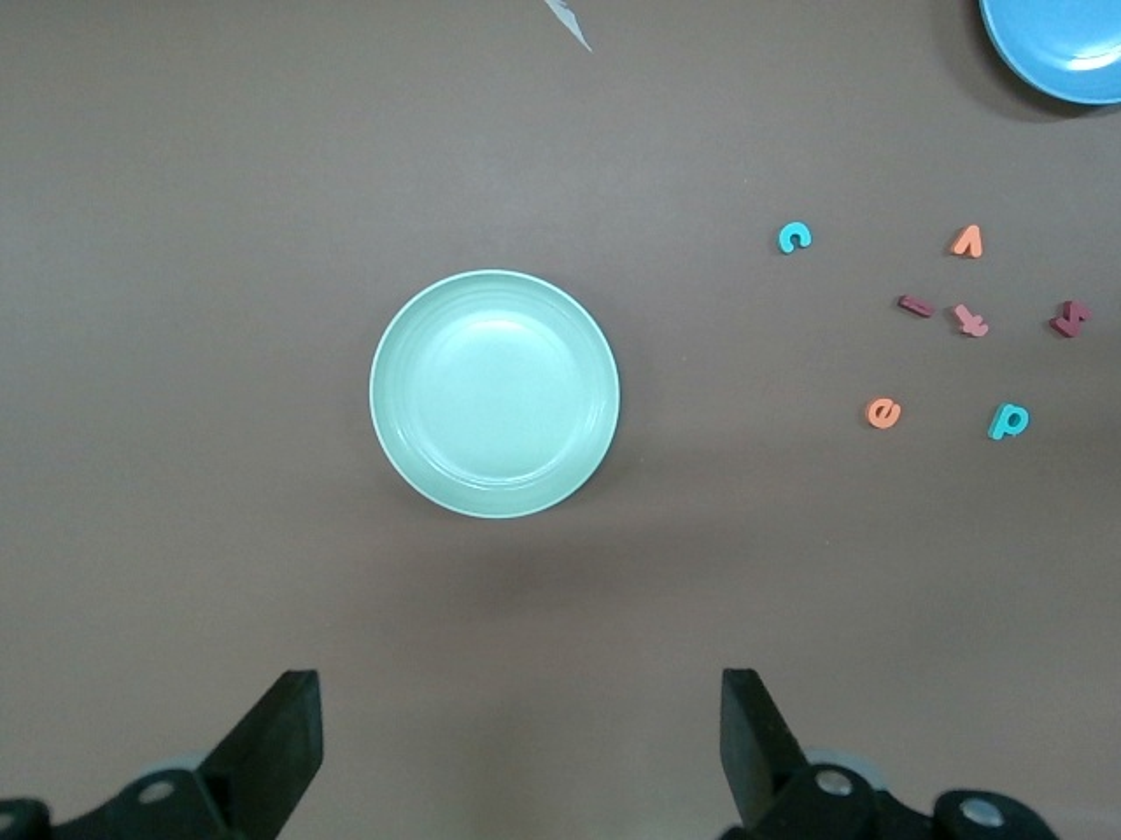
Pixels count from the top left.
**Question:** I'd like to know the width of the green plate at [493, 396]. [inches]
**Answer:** about 7.8 in

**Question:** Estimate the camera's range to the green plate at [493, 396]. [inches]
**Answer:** about 21.9 in

